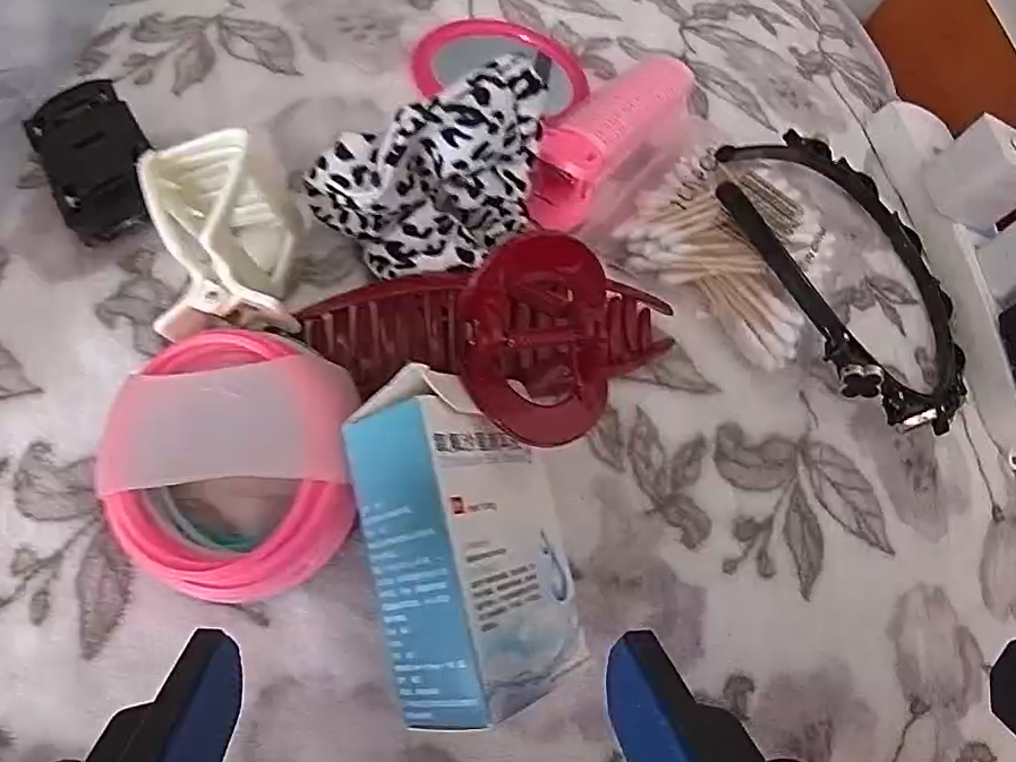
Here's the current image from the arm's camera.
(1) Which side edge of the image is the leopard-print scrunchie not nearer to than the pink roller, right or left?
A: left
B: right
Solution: B
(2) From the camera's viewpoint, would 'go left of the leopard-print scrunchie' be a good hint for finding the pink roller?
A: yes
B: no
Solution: B
